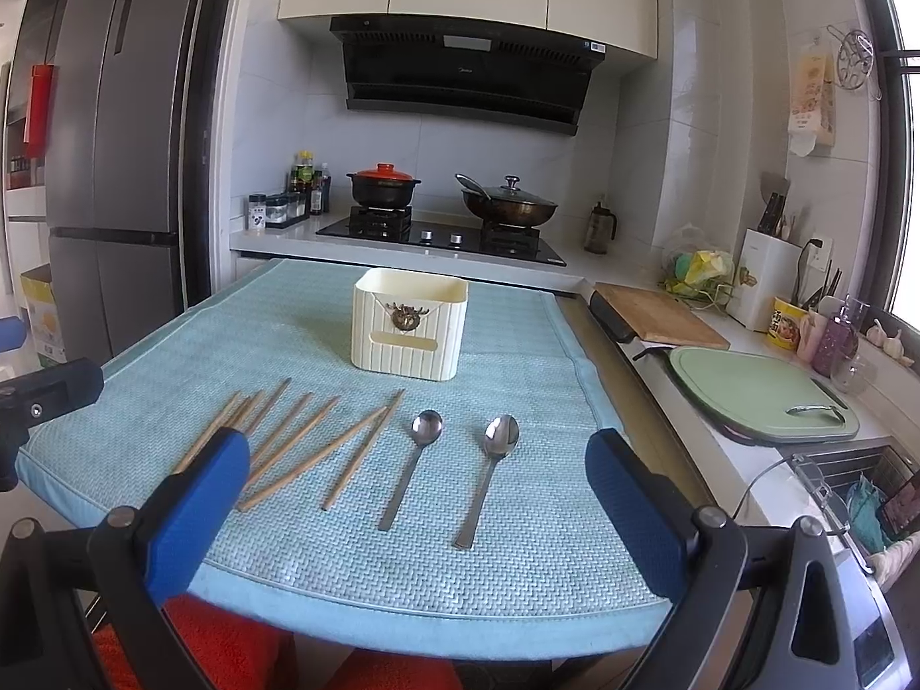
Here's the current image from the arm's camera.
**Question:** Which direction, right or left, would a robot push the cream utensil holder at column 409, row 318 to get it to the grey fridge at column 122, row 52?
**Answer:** Left.

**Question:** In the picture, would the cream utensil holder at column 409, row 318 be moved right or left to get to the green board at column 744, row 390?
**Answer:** Right.

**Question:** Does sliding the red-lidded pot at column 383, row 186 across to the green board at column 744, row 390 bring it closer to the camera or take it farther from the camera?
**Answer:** Closer.

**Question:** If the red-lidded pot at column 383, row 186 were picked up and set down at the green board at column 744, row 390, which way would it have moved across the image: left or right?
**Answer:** Right.

